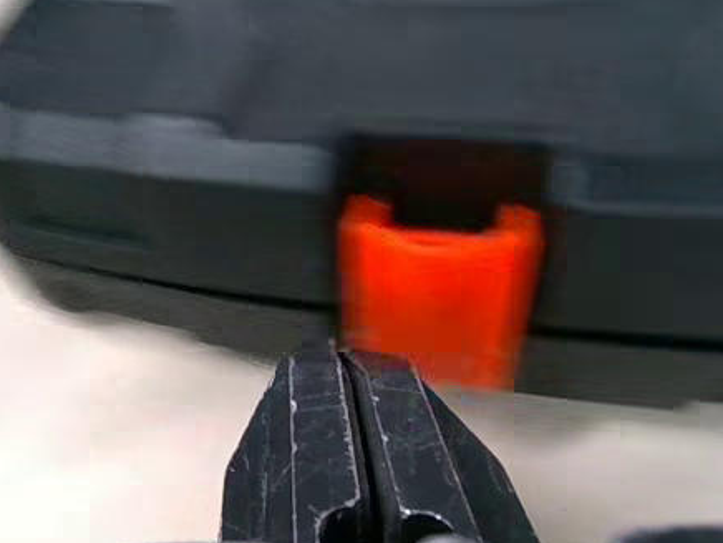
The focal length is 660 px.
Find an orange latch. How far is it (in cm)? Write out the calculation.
Location: (431, 298)
Edge pixels: (342, 287), (531, 299)
Span in pixels = √((531 − 342)² + (299 − 287)²) = 189 px
Real span ≈ 3.0 cm
Depth = focal length × real span ÷ span in pixels = 660 × 3.0 ÷ 189 = 10.5 cm
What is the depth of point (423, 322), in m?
0.107
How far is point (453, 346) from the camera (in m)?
0.109
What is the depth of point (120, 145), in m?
0.115
